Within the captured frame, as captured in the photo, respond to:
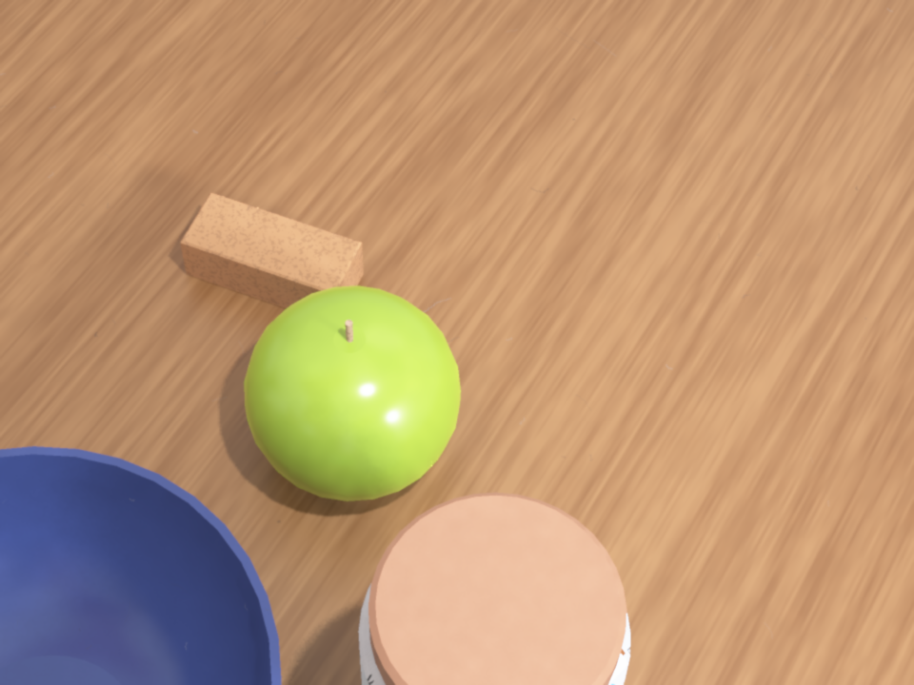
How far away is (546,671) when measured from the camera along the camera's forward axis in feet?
1.410

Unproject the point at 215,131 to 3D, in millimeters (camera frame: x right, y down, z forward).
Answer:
(-103, -90, 684)

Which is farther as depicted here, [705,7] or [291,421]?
[705,7]

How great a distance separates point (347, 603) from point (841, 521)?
0.604ft

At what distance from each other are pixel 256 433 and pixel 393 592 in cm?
13.3

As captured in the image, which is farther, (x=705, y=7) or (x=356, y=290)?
(x=705, y=7)

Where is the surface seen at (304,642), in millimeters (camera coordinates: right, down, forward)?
(-53, 105, 559)

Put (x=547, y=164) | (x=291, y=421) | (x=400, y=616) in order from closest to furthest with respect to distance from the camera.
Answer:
(x=400, y=616) < (x=291, y=421) < (x=547, y=164)

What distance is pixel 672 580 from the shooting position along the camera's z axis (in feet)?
1.889

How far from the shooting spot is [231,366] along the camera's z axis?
0.620 m

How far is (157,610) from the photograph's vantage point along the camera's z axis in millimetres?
546

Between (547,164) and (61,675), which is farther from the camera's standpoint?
(547,164)

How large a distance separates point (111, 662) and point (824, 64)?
40.3 centimetres

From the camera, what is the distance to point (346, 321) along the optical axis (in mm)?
535

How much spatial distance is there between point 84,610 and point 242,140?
223 millimetres

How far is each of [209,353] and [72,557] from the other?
107 millimetres

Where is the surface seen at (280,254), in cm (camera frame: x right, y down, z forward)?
(-6.9, -3.4, 62.1)

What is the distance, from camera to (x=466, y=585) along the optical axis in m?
0.443

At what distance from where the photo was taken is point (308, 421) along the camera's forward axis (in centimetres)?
53.9

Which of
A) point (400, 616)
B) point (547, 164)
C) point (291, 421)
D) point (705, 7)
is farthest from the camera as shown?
point (705, 7)

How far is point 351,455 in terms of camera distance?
21.29 inches

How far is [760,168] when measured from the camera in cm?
68.0

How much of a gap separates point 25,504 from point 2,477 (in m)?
0.014
